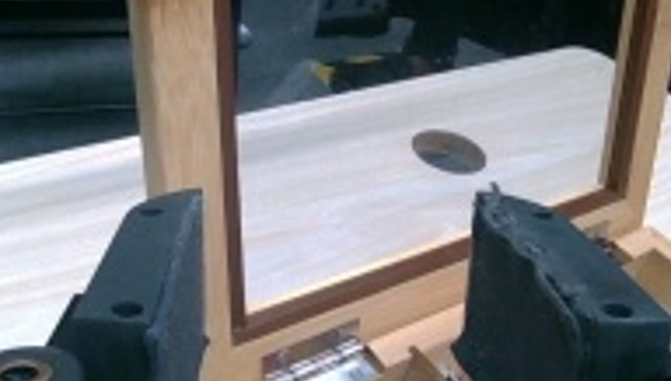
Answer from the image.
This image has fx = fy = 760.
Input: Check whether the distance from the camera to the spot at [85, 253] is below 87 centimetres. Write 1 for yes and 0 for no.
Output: 1
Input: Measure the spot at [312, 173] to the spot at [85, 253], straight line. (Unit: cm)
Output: approx. 18.0 centimetres
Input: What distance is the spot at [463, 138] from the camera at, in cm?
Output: approx. 27.3 centimetres
